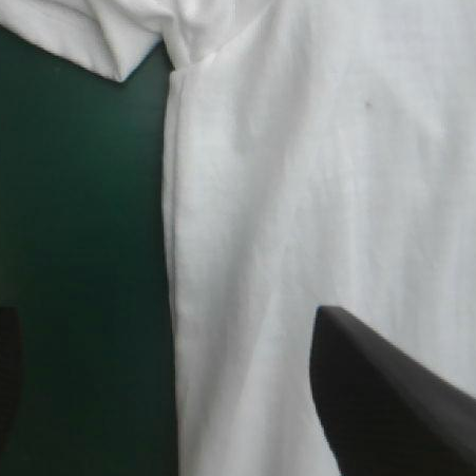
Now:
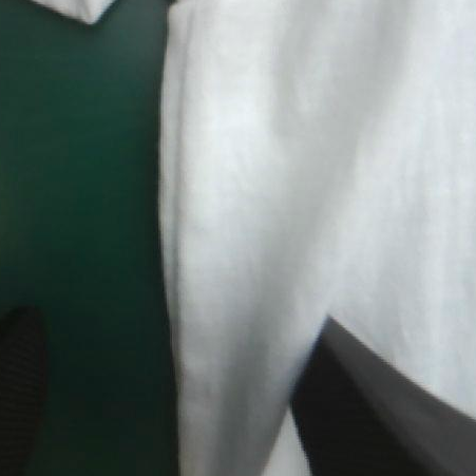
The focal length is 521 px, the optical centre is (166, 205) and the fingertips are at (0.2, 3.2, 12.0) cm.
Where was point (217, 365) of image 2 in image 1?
[203, 310]
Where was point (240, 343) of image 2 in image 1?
[218, 291]
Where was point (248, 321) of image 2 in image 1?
[223, 276]
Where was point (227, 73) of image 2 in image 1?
[205, 111]
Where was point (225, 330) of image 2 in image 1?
[208, 284]
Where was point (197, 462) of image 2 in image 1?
[190, 383]
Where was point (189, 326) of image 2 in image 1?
[182, 281]
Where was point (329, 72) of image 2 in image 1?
[267, 110]
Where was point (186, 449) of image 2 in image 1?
[181, 375]
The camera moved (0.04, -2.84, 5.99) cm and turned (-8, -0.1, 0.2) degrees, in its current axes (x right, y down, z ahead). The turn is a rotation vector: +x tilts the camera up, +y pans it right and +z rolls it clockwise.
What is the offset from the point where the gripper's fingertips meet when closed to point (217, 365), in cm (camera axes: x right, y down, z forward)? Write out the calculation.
Match in image 1: (203, 310)
Lens distortion: small
Without the rotation = (203, 310) rotated by (8, 0.1, -0.2) degrees = (203, 236)
Parallax in y = 236 − 365 = -129 px
Pixels from centre = 236 − 205 = 31 px
Depth = (focal length × move down − pixels from centre × move ahead) / parallax = (521 × (-2.84) − 31 × 5.99) / (-129) = (-1479.64 − 185.69) / (-129) = -1665.33 / (-129) = 12.9 cm
Right of the camera = (x − centre x) × depth / focal length = (217 − 166) × 12.9 / 521 = 1.3 cm
Down from the camera = (y − centre y) × depth / focal length = (365 − 205) × 12.9 / 521 = 4.0 cm
From the fingertips = (right, down, depth) − fingertips = (1.3, 4.0, 12.9) − (0.2, 3.2, 12.0) = (1.1, 0.8, 0.9) cm
Is that point where the fingertips would close? maybe
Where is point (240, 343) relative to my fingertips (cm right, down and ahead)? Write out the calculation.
Match in image 1: (218, 291)
Lens distortion: small
Without the rotation = (218, 291) rotated by (8, 0.1, -0.2) degrees = (218, 217)
Parallax in y = 217 − 343 = -126 px
Pixels from centre = 217 − 205 = 12 px
Depth = (focal length × move down − pixels from centre × move ahead) / parallax = (521 × (-2.84) − 12 × 5.99) / (-126) = (-1479.64 − 71.88) / (-126) = -1551.52 / (-126) = 12.3 cm
Right of the camera = (x − centre x) × depth / focal length = (240 − 166) × 12.3 / 521 = 1.7 cm
Down from the camera = (y − centre y) × depth / focal length = (343 − 205) × 12.3 / 521 = 3.3 cm
From the fingertips = (right, down, depth) − fingertips = (1.7, 3.3, 12.3) − (0.2, 3.2, 12.0) = (1.5, 0.1, 0.3) cm
Is that point where the fingertips would close? yes
